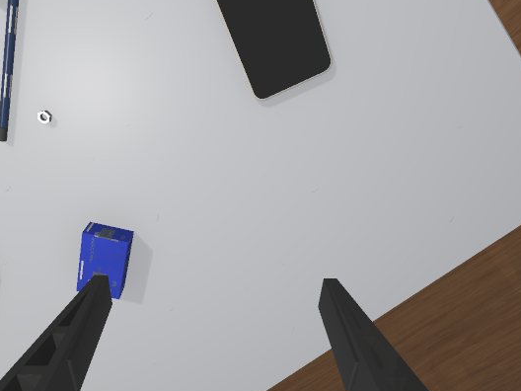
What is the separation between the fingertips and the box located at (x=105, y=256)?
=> around 0.248 m
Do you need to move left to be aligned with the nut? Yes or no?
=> yes
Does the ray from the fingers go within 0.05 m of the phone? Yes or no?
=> no
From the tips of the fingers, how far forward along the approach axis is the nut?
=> around 0.212 m
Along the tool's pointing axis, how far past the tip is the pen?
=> around 0.213 m
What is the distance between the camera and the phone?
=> around 0.277 m
